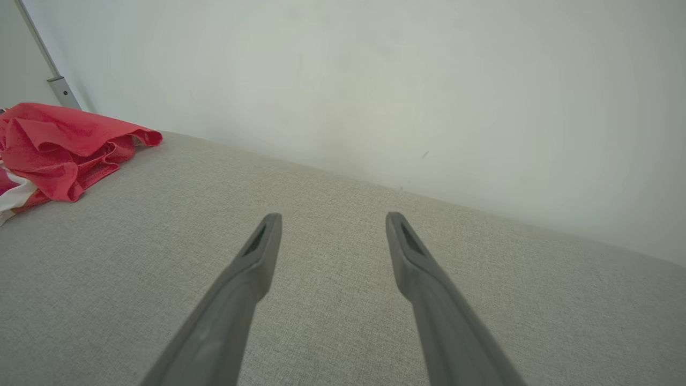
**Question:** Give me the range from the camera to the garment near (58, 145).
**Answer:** 337 millimetres.

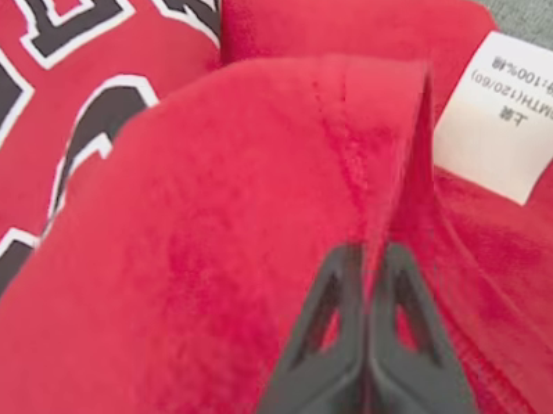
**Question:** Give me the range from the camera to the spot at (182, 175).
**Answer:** 128 millimetres.

